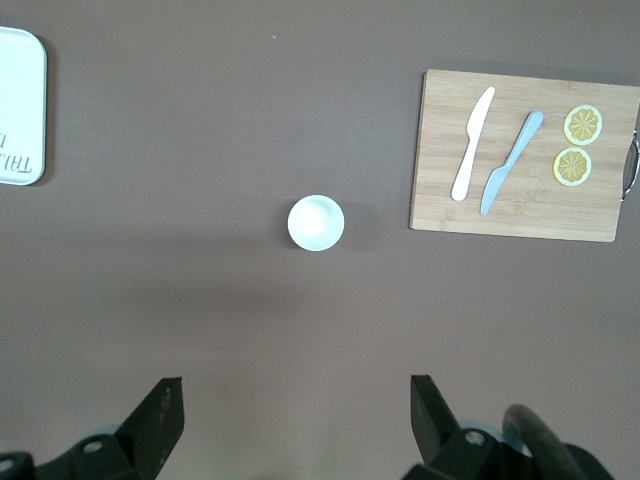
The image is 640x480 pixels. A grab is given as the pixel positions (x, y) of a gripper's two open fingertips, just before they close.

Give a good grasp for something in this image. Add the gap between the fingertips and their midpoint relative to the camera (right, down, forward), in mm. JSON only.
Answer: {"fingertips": [[284, 225], [346, 217]], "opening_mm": 90, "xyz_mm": [-10, -29, 564]}

